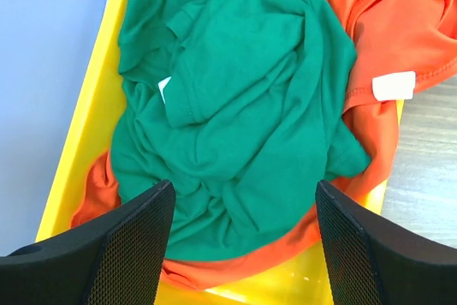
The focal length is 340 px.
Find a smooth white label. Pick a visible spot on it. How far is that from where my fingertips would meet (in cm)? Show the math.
Where the fingertips would meet: at (242, 187), depth ~ 14.9 cm
Smooth white label: at (394, 86), depth ~ 21.7 cm
Ahead = object depth - fingertip depth = 21.7 - 14.9 = 6.8 cm
Right of the fingertips ~ 9.6 cm
Down from the fingertips ~ -5.7 cm
Total distance = sqrt(ahead**2 + right**2 + down**2) = sqrt(6.8**2 + 9.6**2 + (-5.7)**2) = 13.1 cm
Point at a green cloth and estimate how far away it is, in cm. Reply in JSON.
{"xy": [244, 130], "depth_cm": 24.6}
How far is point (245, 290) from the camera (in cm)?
29.6
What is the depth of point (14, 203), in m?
0.305
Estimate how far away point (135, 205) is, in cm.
11.1
